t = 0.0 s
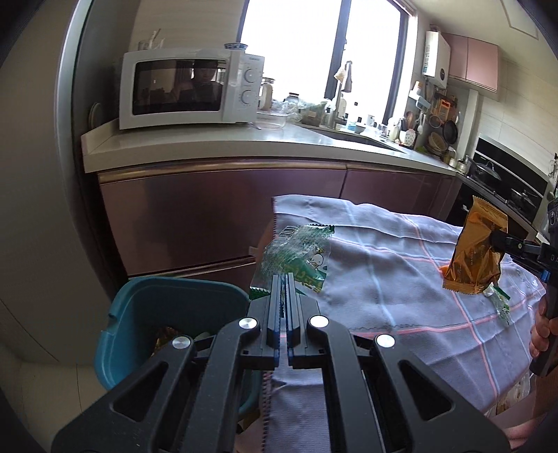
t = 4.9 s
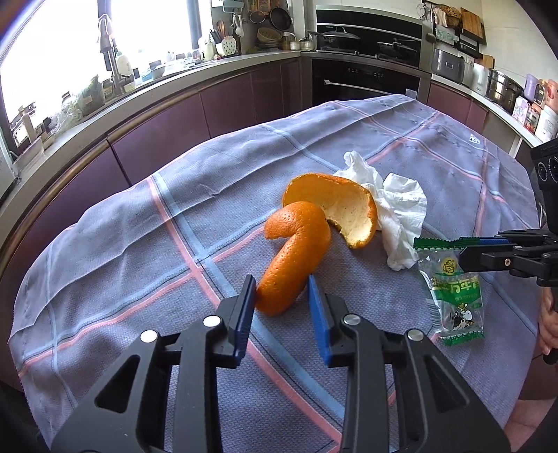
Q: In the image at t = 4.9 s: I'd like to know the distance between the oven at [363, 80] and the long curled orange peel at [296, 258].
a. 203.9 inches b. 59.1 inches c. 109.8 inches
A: b
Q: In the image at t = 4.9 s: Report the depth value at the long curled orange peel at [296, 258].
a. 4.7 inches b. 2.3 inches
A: a
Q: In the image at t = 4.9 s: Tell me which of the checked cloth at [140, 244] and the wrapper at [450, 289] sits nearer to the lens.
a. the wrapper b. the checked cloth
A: a
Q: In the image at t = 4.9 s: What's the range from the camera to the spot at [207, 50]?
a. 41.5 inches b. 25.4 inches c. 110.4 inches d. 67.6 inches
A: a
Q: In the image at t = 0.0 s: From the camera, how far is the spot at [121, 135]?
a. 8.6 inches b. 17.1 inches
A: b
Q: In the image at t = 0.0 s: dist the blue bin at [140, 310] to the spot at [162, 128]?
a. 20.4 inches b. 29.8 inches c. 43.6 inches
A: a
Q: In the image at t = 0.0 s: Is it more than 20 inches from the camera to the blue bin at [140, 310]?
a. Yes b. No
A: b
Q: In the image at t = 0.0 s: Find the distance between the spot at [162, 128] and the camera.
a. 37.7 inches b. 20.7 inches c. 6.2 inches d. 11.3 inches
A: b
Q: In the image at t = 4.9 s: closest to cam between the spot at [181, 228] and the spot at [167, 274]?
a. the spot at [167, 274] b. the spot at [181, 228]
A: a
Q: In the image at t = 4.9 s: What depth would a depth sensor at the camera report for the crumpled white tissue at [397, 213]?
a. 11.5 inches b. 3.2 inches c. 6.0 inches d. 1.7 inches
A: c
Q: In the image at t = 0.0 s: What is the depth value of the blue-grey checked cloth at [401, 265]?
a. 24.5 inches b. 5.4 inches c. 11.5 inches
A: c
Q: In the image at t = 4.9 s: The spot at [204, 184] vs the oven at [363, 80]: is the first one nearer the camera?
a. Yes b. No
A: a
